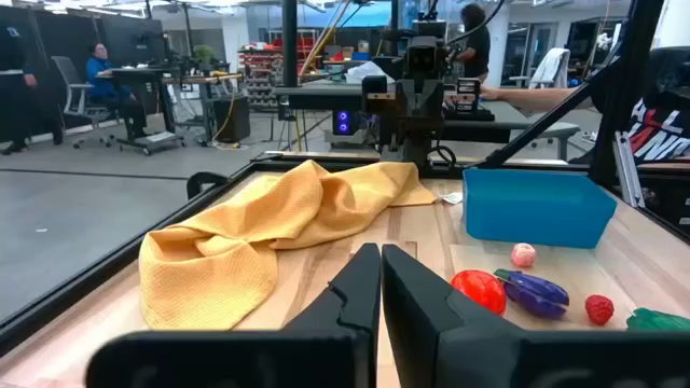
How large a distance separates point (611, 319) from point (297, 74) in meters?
0.968

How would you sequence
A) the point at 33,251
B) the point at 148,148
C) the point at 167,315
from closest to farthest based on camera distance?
the point at 167,315 < the point at 33,251 < the point at 148,148

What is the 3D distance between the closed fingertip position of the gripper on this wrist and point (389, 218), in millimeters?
451

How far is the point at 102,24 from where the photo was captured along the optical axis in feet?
12.117

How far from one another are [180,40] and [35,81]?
1546 millimetres

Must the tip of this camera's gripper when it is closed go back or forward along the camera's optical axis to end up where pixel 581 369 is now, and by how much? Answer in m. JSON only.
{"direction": "back", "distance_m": 0.074}

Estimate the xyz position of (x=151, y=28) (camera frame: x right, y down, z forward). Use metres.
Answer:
(-2.239, -1.922, 3.935)

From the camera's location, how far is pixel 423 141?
0.673 meters

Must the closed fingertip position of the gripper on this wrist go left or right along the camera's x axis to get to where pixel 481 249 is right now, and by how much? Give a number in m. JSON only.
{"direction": "right", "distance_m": 0.169}

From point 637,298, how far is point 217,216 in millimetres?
509

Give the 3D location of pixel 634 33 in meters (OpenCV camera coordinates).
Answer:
(0.480, -0.274, 0.579)

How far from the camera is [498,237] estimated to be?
19.33 inches

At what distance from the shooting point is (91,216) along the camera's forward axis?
2.362m

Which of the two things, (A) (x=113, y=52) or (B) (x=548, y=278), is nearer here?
(B) (x=548, y=278)

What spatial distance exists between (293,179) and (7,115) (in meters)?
4.516

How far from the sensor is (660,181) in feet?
2.113

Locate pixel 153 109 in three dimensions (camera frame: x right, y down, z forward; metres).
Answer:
(-2.212, -1.001, 3.944)

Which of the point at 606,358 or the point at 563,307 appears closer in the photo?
the point at 606,358

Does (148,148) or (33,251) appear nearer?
(33,251)

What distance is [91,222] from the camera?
89.81 inches

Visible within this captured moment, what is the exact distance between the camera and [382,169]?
63.6 centimetres

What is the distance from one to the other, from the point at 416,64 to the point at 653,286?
0.415 metres

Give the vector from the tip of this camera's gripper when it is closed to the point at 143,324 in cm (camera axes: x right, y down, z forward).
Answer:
(-20.9, 10.6, 22.8)

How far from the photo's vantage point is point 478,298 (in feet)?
1.010

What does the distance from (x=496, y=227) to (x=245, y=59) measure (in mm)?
3735

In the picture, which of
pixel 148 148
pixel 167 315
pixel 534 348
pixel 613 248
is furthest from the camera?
pixel 148 148

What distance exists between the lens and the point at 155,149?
3628 mm
